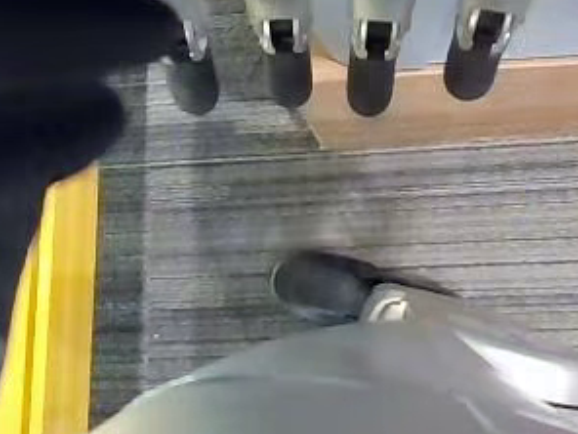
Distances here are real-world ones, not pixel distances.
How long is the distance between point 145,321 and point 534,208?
0.385 meters

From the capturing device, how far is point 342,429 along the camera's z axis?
0.154 metres

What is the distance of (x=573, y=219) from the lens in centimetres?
55.2

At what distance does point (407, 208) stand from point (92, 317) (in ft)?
0.952

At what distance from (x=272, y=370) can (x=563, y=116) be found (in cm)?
41.2

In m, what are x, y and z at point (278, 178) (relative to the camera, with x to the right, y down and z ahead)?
(-0.011, -0.038, 0.598)

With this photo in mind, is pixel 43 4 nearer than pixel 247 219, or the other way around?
pixel 43 4

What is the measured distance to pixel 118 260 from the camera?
625 millimetres

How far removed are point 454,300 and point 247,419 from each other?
0.435 meters

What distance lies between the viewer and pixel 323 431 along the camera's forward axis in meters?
0.153

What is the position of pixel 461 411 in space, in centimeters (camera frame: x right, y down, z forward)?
(3.7, 4.2, 13.4)

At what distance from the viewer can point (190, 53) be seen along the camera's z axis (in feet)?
0.616

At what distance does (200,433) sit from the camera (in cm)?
13.5

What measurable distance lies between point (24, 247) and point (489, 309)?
1.769 feet

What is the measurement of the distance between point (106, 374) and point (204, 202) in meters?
0.193

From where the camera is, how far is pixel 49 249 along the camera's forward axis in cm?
43.1

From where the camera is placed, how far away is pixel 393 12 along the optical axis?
0.142 meters

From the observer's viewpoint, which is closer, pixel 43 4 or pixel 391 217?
pixel 43 4

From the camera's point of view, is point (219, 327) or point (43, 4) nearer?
point (43, 4)

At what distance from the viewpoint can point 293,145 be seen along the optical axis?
23.47 inches

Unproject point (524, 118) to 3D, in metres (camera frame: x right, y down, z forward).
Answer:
(0.199, -0.084, 0.513)
